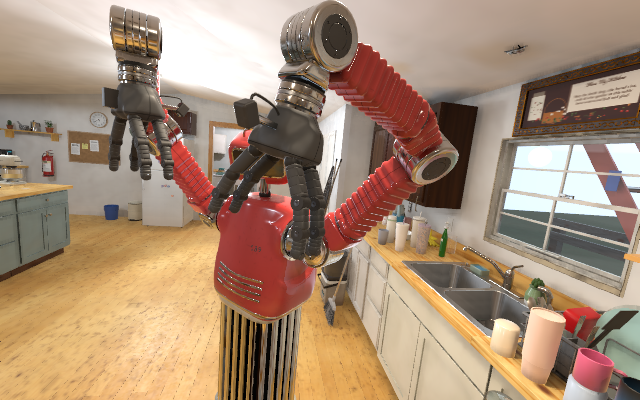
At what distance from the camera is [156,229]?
4989 millimetres

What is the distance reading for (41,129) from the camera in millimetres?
5137

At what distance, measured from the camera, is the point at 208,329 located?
7.817 ft

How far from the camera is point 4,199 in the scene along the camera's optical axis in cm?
269.3

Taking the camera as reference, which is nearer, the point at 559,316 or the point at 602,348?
the point at 559,316

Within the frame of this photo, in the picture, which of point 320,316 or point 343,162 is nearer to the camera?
point 320,316

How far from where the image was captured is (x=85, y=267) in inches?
130.05

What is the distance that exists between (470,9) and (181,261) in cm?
396.6

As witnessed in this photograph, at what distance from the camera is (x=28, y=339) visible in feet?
6.830

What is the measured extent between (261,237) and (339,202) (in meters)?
2.714

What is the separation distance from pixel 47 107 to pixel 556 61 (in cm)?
739.5

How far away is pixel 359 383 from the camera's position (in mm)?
1951

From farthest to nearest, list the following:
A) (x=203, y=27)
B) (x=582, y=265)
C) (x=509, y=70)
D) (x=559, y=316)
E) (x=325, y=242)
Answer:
(x=203, y=27), (x=509, y=70), (x=582, y=265), (x=559, y=316), (x=325, y=242)

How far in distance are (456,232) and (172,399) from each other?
231.9 centimetres

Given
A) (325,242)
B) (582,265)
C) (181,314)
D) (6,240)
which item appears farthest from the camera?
(6,240)

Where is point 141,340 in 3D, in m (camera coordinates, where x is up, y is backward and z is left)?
(-1.126, -2.178, 1.431)

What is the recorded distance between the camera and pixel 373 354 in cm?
225.9

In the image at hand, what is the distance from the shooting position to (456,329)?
1196 mm

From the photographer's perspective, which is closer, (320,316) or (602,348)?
(602,348)

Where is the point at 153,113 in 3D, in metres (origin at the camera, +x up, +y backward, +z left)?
(0.153, -0.479, 0.294)

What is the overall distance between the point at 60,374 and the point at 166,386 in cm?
71.7

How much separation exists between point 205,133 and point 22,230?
327.0cm

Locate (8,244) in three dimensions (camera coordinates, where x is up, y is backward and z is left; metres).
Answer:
(-0.456, -2.783, 3.191)
